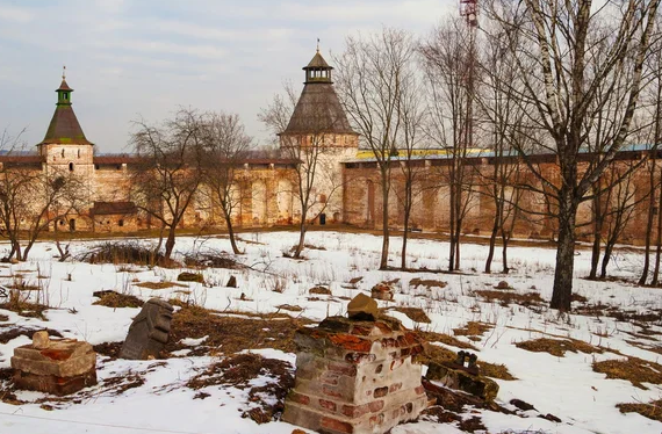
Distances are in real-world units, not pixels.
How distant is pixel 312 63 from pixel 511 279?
27039mm

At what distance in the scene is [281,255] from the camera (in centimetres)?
2216

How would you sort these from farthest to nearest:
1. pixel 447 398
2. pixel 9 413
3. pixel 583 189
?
pixel 583 189 > pixel 447 398 > pixel 9 413

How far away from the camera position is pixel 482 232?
3270 cm

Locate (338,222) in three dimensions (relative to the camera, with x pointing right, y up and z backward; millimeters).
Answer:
(548, -378, -40937)

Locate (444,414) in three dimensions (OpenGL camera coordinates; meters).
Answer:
(0.93, -1.63, -4.67)

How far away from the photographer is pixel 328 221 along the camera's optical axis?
4081 cm

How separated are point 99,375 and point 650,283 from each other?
52.3ft

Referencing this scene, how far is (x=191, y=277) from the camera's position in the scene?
10.9 m

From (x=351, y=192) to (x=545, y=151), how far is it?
1614 centimetres

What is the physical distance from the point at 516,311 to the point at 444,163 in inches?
872

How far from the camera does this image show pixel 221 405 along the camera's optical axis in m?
4.27

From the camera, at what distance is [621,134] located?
33.6 ft

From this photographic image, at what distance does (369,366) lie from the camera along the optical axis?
4088 mm

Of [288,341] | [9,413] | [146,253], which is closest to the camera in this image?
[9,413]

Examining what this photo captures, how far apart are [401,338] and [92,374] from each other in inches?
104

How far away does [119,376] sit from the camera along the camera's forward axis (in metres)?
5.01

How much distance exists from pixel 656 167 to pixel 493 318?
60.2 ft

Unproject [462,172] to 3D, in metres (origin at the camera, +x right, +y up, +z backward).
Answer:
(4.01, 1.36, -17.22)

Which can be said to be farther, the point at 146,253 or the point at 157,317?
the point at 146,253

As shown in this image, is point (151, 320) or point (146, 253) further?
point (146, 253)

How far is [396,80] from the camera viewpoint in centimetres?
1805

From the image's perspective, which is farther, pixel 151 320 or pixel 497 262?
pixel 497 262
